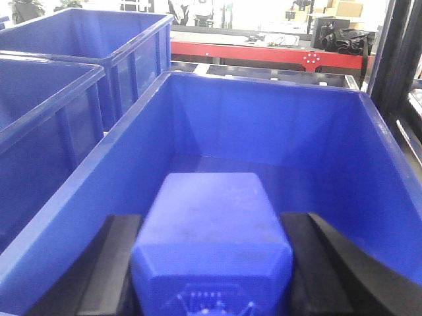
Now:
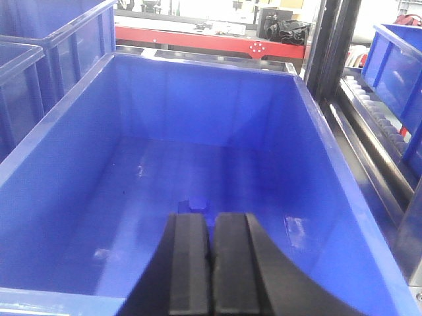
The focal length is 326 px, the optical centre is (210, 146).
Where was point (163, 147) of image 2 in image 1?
[215, 165]
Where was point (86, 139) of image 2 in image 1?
[142, 158]
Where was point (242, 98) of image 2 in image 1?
[300, 115]
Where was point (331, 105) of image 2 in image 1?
[397, 120]
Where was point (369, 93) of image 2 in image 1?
out of view
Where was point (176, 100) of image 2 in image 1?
[230, 117]
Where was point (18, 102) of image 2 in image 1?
[80, 120]
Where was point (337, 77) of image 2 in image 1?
[404, 90]
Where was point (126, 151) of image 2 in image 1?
[179, 168]
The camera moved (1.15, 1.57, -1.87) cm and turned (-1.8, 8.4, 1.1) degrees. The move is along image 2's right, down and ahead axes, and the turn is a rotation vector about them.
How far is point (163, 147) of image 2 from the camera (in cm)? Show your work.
Match in image 1: (215, 165)
Lens distortion: small
Corrected for the turn = (215, 165) rotated by (1.8, -8.4, -1.1) degrees = (167, 155)
Parallax in y = 155 - 147 = 8 px, too small to triangulate
Depth by eye ≈ 64.5 cm
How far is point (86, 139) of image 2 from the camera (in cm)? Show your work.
Match in image 1: (142, 158)
Lens distortion: small
Corrected for the turn = (142, 158) rotated by (1.8, -8.4, -1.1) degrees = (90, 150)
Parallax in y = 150 - 139 = 11 px
Pixels from centre = 150 - 146 = 4 px
Depth = (focal length × move down - pixels from centre × move ahead) / parallax = (326 × 1.57 - 4 × (-1.87)) / 11 = (511.82 - (-7.48)) / 11 = 519.3 / 11 = 47.2 cm
